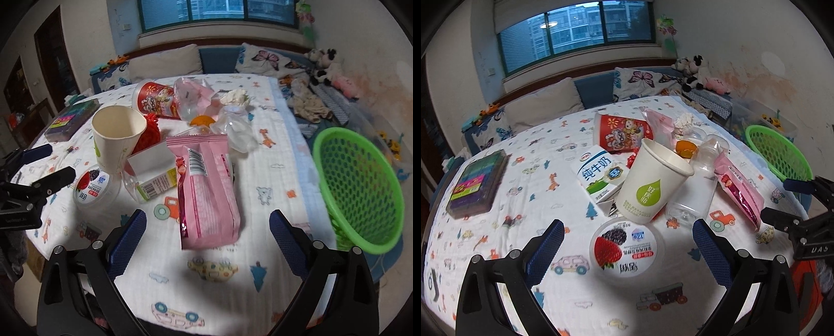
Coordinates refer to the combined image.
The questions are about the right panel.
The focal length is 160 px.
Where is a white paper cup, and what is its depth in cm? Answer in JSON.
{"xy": [653, 181], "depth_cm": 14.8}
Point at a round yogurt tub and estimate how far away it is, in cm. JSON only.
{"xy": [626, 248], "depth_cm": 17.1}
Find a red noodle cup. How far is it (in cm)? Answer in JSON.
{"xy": [625, 134], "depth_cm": 29.0}
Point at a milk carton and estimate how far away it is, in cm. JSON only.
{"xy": [599, 176], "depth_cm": 22.1}
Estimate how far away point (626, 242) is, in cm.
17.7
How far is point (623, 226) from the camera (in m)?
0.192
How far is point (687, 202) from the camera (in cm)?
18.9
